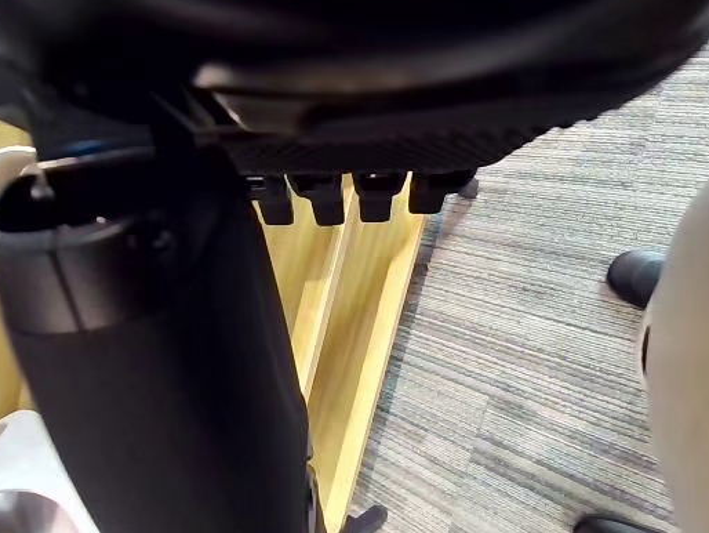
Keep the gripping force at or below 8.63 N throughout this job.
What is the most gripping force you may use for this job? The most gripping force I may use is 8.63 N.
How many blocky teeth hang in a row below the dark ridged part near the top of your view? There are four blocky teeth in the row.
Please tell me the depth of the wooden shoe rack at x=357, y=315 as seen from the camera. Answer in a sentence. From where the picture was taken, the wooden shoe rack at x=357, y=315 is about 57.6 centimetres away.
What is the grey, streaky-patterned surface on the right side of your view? It is a carpeted floor.
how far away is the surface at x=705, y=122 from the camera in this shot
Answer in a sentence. The distance from the camera to the surface at x=705, y=122 is 48.9 centimetres.
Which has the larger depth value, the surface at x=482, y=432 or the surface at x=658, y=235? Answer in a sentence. From the camera's viewpoint, the farther of the surface at x=482, y=432 and the surface at x=658, y=235 is the surface at x=482, y=432.
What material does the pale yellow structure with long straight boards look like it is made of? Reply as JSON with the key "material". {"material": "wood"}
